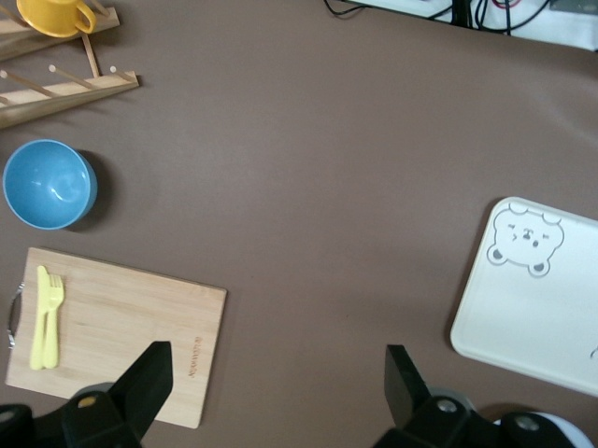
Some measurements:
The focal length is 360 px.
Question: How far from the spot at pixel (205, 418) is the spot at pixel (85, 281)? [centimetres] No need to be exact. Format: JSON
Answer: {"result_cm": 30}

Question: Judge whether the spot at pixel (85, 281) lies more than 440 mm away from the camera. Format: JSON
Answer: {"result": true}

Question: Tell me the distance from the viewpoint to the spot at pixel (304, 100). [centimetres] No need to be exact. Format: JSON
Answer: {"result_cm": 58}

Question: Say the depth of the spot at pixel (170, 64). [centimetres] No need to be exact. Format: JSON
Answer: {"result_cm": 58}

